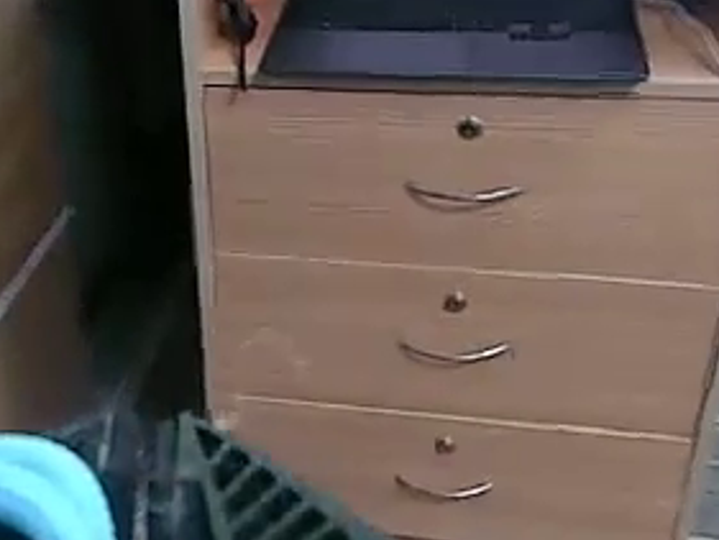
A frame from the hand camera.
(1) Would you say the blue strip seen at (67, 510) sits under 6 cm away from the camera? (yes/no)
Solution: No
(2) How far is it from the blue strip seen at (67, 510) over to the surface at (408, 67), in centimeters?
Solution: Approximately 108.2 cm
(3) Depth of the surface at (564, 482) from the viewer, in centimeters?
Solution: Approximately 139.5 cm
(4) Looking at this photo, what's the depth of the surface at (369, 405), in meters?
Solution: Approximately 1.367 m
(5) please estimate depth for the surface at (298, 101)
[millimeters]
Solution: Approximately 1169 mm
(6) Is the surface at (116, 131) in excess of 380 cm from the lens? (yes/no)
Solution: No
